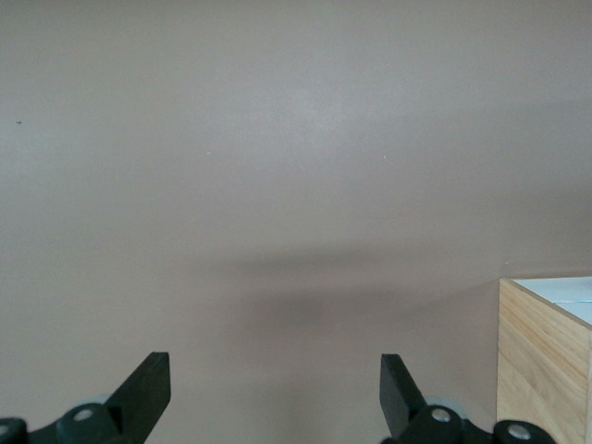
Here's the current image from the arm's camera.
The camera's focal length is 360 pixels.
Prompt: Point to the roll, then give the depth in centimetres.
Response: No roll in view, so I can't say.

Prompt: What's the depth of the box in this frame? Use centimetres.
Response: Looks like 46.7 centimetres.

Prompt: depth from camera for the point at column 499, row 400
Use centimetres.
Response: It's 59.3 centimetres away.

